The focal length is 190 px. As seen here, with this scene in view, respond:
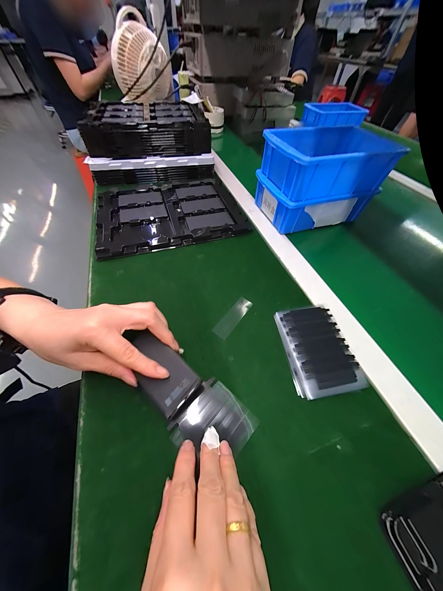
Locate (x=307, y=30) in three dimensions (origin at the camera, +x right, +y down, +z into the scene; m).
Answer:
(0.530, -1.639, 1.191)

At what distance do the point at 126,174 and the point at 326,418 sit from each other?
0.582 m

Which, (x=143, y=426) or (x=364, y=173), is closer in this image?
(x=143, y=426)

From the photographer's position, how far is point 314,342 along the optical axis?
231mm

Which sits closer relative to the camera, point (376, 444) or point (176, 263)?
point (376, 444)

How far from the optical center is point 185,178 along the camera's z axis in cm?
49.0

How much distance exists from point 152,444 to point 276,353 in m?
0.159

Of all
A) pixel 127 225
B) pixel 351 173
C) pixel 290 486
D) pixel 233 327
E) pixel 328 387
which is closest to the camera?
pixel 290 486

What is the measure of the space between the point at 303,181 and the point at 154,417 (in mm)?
363

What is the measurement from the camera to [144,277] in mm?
297

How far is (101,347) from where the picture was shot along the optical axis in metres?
0.174

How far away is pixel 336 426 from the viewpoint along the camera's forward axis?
19.0 cm

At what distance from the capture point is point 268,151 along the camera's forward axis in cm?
33.9

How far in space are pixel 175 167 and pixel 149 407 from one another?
50.2 centimetres

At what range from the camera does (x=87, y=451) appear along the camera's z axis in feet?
0.568

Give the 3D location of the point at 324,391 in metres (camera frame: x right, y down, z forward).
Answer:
(0.108, 0.101, 0.202)

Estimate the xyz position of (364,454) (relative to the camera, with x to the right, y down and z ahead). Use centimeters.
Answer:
(13.2, 14.7, 17.7)

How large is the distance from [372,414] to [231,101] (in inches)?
40.44

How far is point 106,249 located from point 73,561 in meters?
0.330

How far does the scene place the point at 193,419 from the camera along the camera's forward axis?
189mm

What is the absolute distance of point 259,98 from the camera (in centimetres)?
65.5

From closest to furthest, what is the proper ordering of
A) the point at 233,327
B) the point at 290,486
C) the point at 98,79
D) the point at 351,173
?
the point at 290,486, the point at 233,327, the point at 351,173, the point at 98,79
